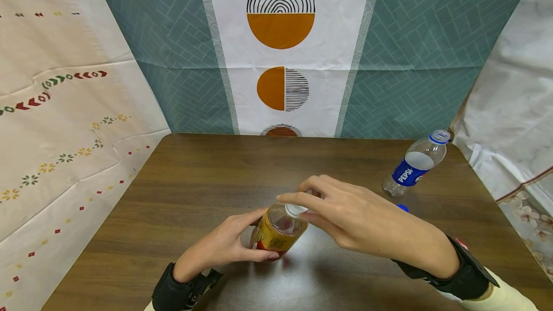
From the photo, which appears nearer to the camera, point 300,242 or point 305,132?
point 300,242

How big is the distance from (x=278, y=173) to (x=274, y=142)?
15.1cm

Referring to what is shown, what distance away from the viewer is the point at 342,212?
0.716 ft

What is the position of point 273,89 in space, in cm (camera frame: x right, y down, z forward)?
(-1.6, -21.6, 59.8)

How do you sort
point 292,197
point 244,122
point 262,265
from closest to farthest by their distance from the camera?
1. point 292,197
2. point 262,265
3. point 244,122

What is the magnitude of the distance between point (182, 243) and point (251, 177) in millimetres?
248

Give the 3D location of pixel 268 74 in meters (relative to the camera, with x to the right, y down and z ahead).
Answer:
(-0.029, -0.252, 0.566)

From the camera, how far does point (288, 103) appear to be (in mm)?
624

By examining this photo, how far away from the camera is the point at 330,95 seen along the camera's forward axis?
0.592 meters

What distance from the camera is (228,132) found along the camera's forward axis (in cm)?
73.2

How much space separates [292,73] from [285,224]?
448 mm

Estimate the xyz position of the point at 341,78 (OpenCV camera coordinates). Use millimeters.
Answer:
(170, -234, 553)

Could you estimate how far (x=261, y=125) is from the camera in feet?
2.282

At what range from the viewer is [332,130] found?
26.90 inches

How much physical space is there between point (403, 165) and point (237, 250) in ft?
1.311

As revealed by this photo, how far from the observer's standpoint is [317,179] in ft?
0.854

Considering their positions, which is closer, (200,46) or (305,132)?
(200,46)

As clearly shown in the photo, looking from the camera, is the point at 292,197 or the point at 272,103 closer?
the point at 292,197

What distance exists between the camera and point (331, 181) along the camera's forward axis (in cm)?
25.5

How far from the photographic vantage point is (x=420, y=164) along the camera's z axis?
43.5 centimetres

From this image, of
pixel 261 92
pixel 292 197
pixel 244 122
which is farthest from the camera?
pixel 244 122

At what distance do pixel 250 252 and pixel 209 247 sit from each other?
6.4cm

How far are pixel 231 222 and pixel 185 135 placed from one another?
525 mm
